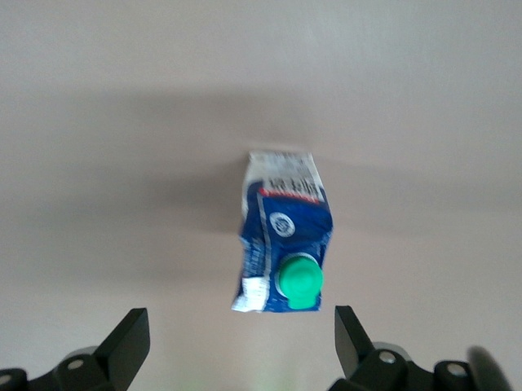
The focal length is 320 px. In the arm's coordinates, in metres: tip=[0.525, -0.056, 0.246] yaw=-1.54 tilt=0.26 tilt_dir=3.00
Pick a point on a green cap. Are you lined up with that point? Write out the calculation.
Green cap: at (299, 281)
Going straight down, the gripper lands at: (249, 253)
Gap right in the picture: about 0.034 m
Gap up in the picture: about -0.018 m
Picture right, in the arm's axes = (cos(yaw), sin(yaw)) = (cos(-1.54), sin(-1.54)) = (0.031, -1.000)
Picture up, in the arm's axes = (-sin(yaw), cos(yaw)) = (1.000, 0.031)
Move = gap right * picture right + gap up * picture up = 0.034 * (0.031, -1.000) + (-0.018) * (1.000, 0.031) = (-0.017, -0.035) m
New position = tip + move = (0.525, -0.056) + (-0.017, -0.035) = (0.508, -0.091) m
Length of the move = sqrt((-0.017)^2 + (-0.035)^2) = 0.039 m
Lined up (within 0.02 m)? 0.039 >= 0.02, so no
